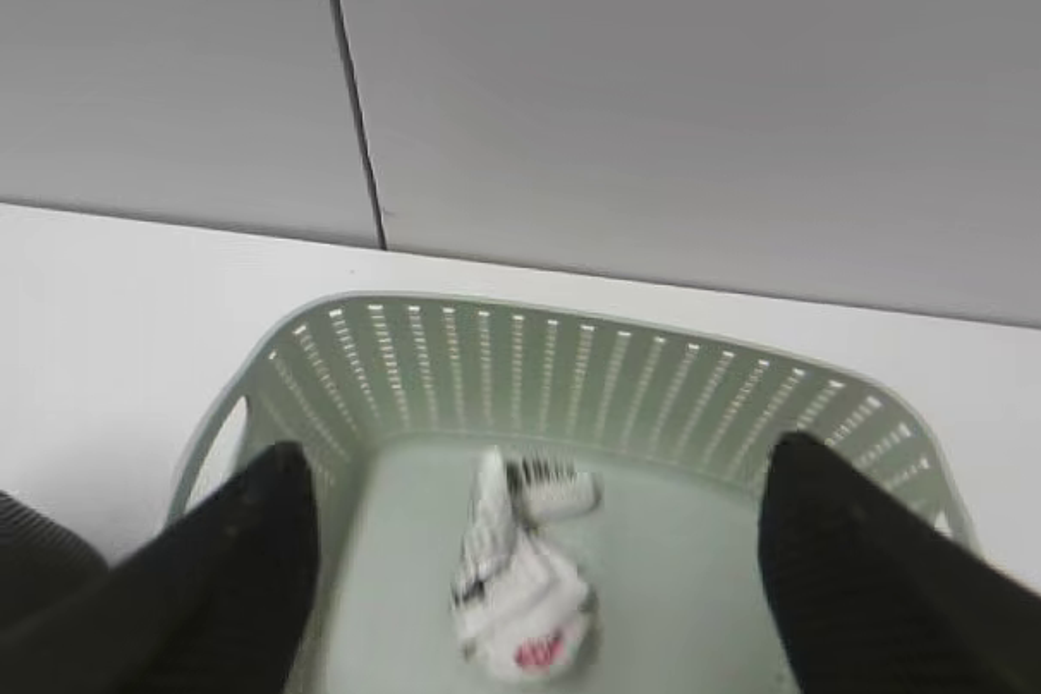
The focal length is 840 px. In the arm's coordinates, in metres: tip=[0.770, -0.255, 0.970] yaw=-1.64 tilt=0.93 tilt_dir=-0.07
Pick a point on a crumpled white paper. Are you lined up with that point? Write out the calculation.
Crumpled white paper: pixel (516, 579)
Where the gripper would land if lowered vertically: (532, 661)
Offset right in the image ≈ -0.005 m
Offset up in the image ≈ 0.025 m
Image right, in the arm's axes = (cos(yaw), sin(yaw)) = (cos(-1.64), sin(-1.64)) = (-0.069, -0.998)
Image up, in the arm's axes = (-sin(yaw), cos(yaw)) = (0.998, -0.069)
Move = offset right × image right + offset up × image up = -0.005 × (-0.069, -0.998) + 0.025 × (0.998, -0.069) = (0.025, 0.003) m
New position = tip + move = (0.770, -0.255) + (0.025, 0.003) = (0.795, -0.252) m
Distance to move = √(0.025² + 0.003²) = 0.025 m
Lined up (within 0.02 m)? 0.025 ≥ 0.02, so no
